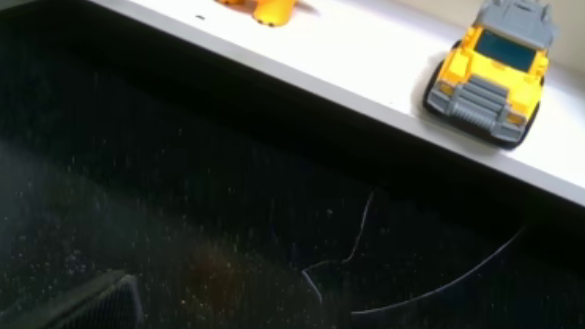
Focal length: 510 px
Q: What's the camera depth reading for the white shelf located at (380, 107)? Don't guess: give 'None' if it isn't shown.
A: 0.305 m
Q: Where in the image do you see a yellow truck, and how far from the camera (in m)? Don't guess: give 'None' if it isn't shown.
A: (494, 66), 0.267 m
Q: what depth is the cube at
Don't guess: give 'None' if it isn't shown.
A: None
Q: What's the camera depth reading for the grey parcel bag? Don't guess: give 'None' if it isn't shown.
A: None
